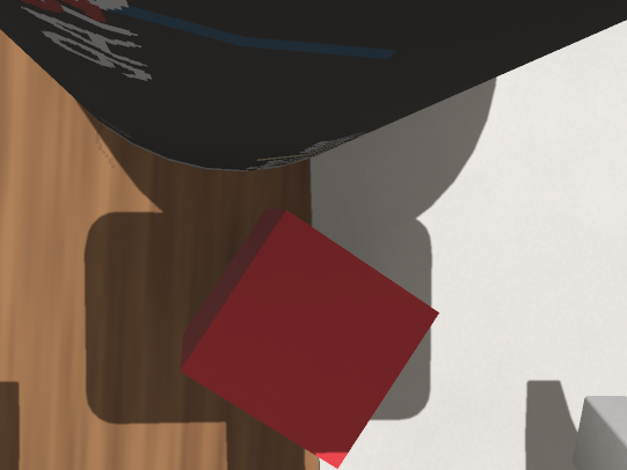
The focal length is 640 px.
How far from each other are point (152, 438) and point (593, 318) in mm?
90

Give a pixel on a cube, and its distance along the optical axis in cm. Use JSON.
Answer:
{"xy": [304, 336], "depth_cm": 9.3}

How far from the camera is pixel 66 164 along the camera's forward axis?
114 mm

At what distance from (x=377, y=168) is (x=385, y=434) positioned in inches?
2.02

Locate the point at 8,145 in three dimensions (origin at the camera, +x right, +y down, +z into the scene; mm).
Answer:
(-54, -16, 112)

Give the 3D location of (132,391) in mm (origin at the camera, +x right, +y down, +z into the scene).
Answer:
(-34, 29, 117)

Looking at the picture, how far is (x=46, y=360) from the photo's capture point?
0.375ft

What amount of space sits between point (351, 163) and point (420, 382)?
44mm

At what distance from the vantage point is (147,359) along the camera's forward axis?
0.386 feet

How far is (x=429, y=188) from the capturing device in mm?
125

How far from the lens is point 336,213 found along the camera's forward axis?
122 millimetres

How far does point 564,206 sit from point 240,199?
0.06m

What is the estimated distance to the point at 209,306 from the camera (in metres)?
0.11

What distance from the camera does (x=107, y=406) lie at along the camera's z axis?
0.12m

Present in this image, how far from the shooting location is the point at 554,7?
24mm
